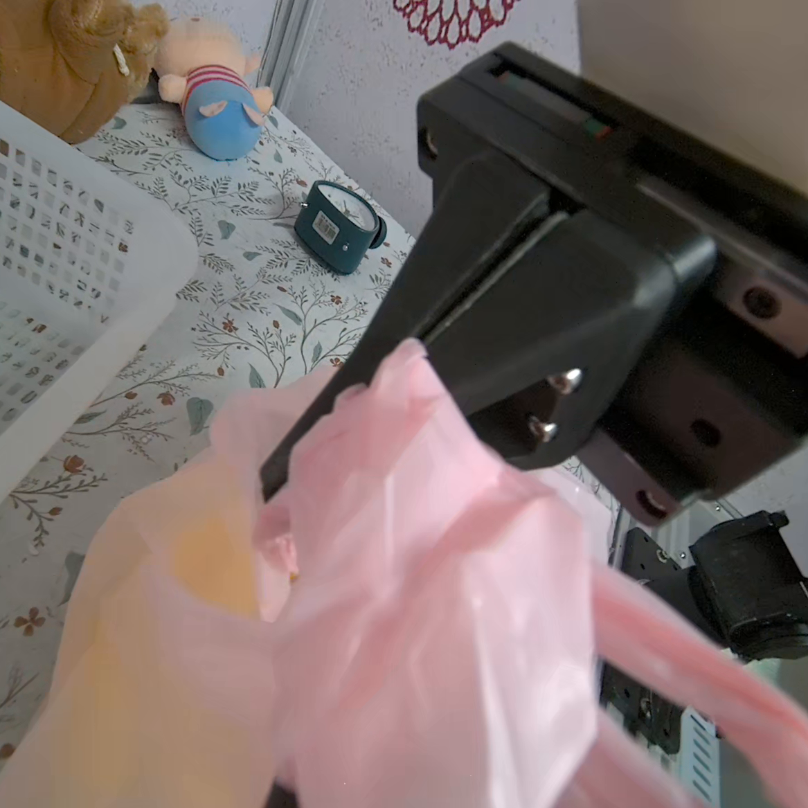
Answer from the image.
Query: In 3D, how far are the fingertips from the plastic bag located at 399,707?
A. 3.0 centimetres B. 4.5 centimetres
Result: B
